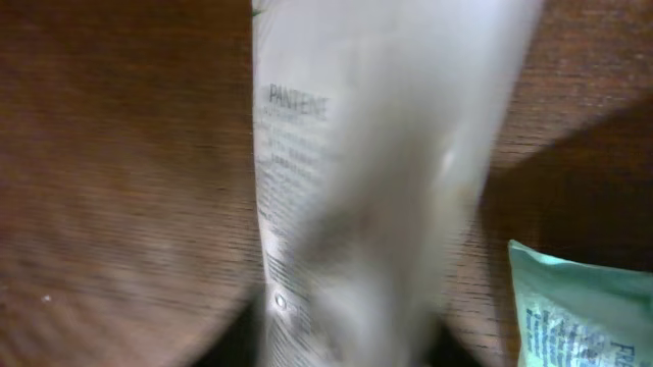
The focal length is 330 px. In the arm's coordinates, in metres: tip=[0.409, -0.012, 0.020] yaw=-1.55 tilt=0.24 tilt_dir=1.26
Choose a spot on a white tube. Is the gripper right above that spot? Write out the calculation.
White tube: pixel (386, 74)
Going straight down, the gripper lands at: (342, 249)
Error right in the picture: about 0.011 m
Error up in the picture: about 0.062 m
Picture right, in the arm's axes = (cos(yaw), sin(yaw)) = (cos(-1.55), sin(-1.55)) = (0.021, -1.000)
Picture up, in the arm's axes = (-sin(yaw), cos(yaw)) = (1.000, 0.021)
Move = error right * picture right + error up * picture up = 0.011 * (0.021, -1.000) + 0.062 * (1.000, 0.021) = (0.062, -0.010) m
New position = tip + move = (0.409, -0.012) + (0.062, -0.010) = (0.471, -0.022) m
Length of the move = sqrt(0.062^2 + (-0.010)^2) = 0.063 m
Lined up (within 0.02 m)? 0.063 >= 0.02, so no
